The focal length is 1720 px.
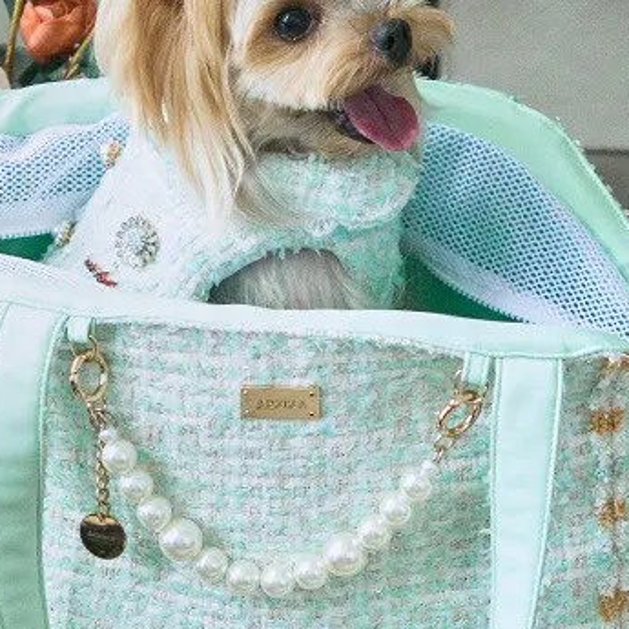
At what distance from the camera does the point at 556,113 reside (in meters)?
1.45

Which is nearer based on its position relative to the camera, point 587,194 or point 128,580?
point 128,580

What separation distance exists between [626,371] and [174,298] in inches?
10.4

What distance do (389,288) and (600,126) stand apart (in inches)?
18.6

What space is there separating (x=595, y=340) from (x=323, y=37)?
0.27 m

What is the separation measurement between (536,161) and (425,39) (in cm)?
13

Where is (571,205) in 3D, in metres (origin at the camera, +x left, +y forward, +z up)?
(-0.16, 1.05, 0.07)

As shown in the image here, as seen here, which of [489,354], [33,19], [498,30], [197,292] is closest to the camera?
[489,354]

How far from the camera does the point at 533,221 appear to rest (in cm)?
104

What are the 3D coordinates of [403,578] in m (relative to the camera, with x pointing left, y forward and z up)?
(-0.04, 0.84, -0.13)

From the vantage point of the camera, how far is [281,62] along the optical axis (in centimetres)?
94

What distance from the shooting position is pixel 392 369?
78cm

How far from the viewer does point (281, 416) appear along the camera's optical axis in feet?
2.59

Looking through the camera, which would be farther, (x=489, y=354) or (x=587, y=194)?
(x=587, y=194)

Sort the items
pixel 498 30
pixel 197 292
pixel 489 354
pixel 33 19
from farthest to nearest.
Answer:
pixel 498 30 > pixel 33 19 > pixel 197 292 > pixel 489 354

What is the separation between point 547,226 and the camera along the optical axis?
1027mm

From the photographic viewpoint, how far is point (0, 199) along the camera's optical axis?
1046 millimetres

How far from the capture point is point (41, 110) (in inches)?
43.5

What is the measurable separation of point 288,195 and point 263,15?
100mm

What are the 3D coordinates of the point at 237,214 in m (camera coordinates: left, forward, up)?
(0.04, 0.94, 0.06)

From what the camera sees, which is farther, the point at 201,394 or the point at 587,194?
the point at 587,194

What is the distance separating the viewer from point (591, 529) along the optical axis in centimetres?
81

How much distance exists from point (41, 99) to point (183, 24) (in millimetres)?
207
